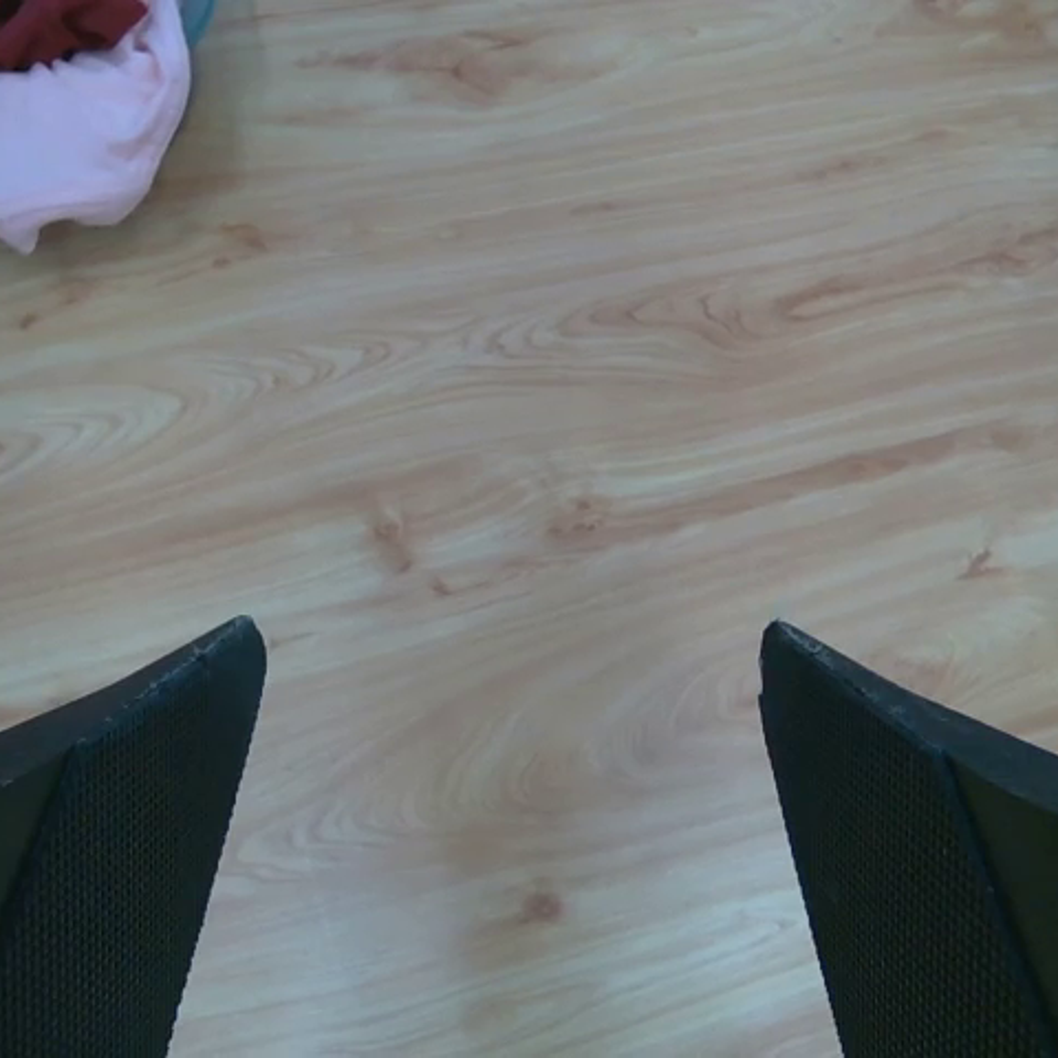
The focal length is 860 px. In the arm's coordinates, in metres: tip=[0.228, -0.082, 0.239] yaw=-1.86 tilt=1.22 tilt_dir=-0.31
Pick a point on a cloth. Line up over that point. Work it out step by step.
Cloth: at (62, 142)
Where the gripper would land: (478, 776)
Gap right in the picture ≈ -0.181 m
Gap up in the picture ≈ 0.244 m
Picture right, in the arm's axes = (cos(yaw), sin(yaw)) = (cos(-1.86), sin(-1.86)) = (-0.285, -0.958)
Picture up, in the arm's axes = (-sin(yaw), cos(yaw)) = (0.958, -0.285)
Move = gap right × picture right + gap up × picture up = -0.181 × (-0.285, -0.958) + 0.244 × (0.958, -0.285) = (0.285, 0.104) m
Goal = tip + move = (0.228, -0.082) + (0.285, 0.104) = (0.513, 0.022) m
Distance to move = √(0.285² + 0.104²) = 0.303 m
Lined up to begin with (within 0.02 m)? 0.303 ≥ 0.02, so no
